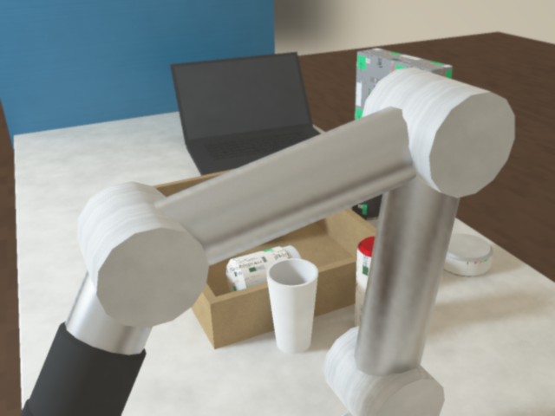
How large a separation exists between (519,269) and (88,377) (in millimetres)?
737

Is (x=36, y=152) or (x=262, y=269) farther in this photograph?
(x=36, y=152)

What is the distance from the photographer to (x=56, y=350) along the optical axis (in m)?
0.413

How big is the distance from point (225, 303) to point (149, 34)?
1095 millimetres

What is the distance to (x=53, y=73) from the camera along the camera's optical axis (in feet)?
5.104

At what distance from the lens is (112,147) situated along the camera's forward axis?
1.475 metres

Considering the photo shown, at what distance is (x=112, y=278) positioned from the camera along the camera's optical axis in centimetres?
38.8

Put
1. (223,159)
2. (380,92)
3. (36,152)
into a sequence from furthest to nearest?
1. (36,152)
2. (223,159)
3. (380,92)

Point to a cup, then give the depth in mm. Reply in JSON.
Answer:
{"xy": [292, 302], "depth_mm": 716}

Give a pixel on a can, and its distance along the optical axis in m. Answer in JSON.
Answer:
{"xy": [467, 256], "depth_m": 0.901}

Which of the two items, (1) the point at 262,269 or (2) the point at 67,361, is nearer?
(2) the point at 67,361

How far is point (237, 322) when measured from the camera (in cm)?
77.3

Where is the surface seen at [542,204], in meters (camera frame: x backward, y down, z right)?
(-2.689, -0.014, 1.237)

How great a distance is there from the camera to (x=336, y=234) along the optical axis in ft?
3.316

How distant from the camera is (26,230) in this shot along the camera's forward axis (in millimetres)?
1092

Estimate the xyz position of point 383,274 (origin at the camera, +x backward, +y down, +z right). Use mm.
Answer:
(-481, 55, 89)

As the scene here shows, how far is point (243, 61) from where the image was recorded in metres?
1.522

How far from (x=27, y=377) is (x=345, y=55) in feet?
17.414

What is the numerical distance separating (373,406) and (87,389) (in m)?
0.242
